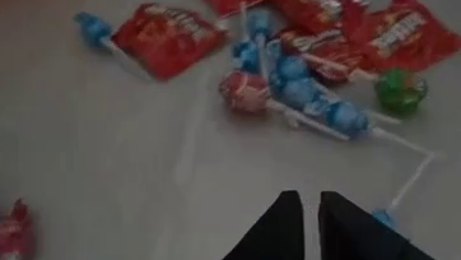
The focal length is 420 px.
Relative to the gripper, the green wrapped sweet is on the right.
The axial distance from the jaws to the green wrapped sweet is 163 mm.
